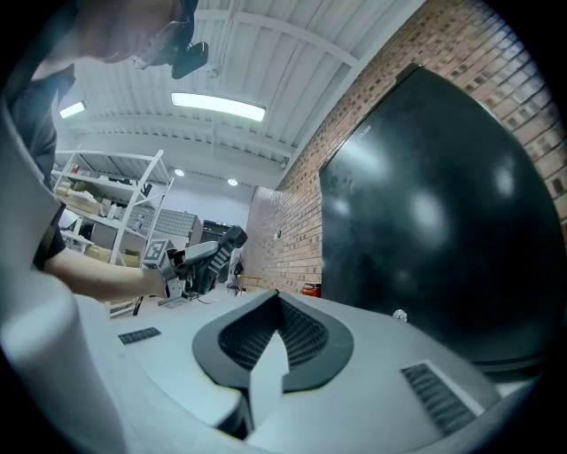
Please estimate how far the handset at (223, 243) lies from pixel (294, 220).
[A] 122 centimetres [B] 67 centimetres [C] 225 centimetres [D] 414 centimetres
[A] 122 centimetres

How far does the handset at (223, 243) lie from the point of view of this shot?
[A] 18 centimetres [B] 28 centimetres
[B] 28 centimetres

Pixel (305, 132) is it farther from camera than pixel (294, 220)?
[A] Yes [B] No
[A] Yes

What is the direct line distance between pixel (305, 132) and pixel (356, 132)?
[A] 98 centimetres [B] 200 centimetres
[B] 200 centimetres

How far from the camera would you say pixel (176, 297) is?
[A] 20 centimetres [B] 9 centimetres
[A] 20 centimetres

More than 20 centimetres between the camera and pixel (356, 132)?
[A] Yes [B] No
[A] Yes

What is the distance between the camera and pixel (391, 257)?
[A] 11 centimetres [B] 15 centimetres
[B] 15 centimetres

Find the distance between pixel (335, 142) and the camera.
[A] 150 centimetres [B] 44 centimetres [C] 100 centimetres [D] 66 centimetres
[C] 100 centimetres

